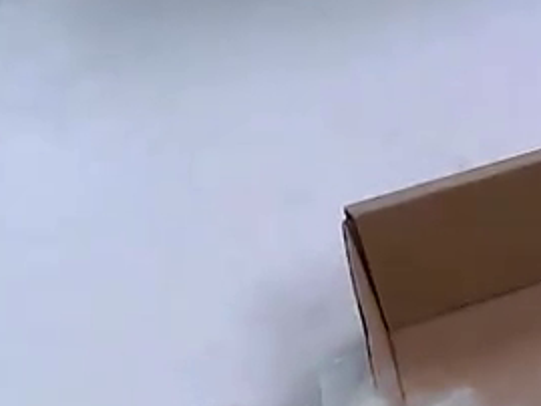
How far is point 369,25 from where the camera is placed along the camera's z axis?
37.4cm

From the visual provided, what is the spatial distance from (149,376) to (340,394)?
0.063m

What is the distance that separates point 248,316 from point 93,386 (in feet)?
0.173

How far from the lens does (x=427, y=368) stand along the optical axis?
259 millimetres

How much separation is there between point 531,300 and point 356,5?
0.167 metres

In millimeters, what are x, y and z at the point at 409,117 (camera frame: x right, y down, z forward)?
(51, -32, 337)

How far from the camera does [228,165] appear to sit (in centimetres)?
34.3

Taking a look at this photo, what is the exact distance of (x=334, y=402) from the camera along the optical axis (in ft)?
0.848

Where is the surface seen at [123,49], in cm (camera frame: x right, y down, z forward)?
(-6.0, -6.3, 39.7)

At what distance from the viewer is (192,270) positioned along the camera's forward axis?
0.315 m

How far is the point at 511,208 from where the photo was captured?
0.238m

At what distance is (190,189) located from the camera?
0.340 m

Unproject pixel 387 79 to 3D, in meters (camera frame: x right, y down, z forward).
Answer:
(0.045, -0.047, 0.353)

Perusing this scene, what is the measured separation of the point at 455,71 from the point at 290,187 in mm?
79

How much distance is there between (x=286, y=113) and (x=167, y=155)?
4.8 centimetres

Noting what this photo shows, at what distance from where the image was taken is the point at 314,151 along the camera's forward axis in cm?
33.7

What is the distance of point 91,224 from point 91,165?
0.094 feet

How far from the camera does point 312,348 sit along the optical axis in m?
0.282
